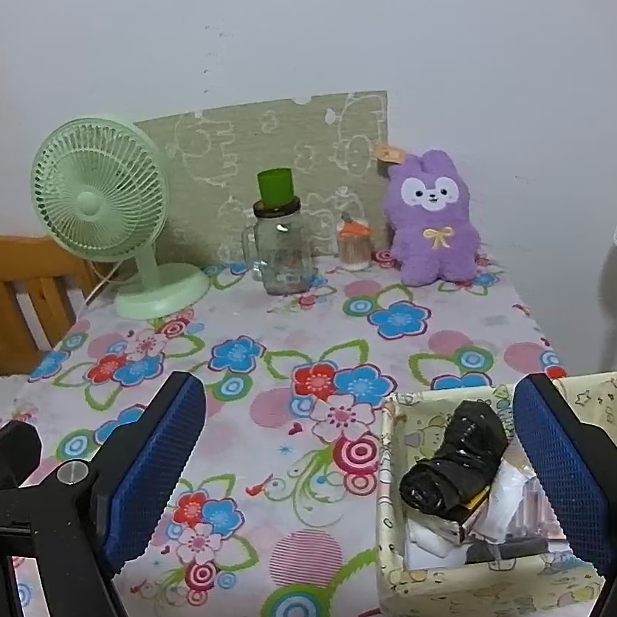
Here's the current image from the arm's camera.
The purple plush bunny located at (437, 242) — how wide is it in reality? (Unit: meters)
0.12 m

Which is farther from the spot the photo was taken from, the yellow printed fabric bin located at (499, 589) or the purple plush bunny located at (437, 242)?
the purple plush bunny

